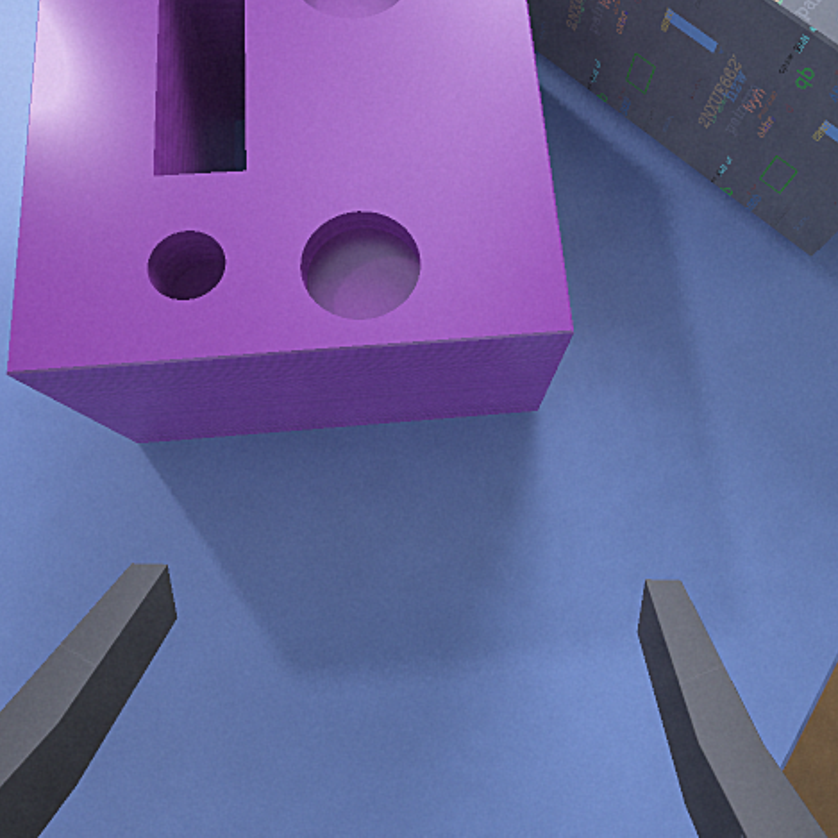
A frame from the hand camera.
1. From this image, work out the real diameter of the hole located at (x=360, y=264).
roughly 2.6 centimetres
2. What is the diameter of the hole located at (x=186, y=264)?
roughly 1.6 centimetres
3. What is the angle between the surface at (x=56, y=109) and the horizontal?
roughly 0°
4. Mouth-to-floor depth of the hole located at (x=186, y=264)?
roughly 1.5 centimetres
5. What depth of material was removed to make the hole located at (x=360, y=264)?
roughly 0.7 centimetres
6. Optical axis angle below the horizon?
roughly 75°
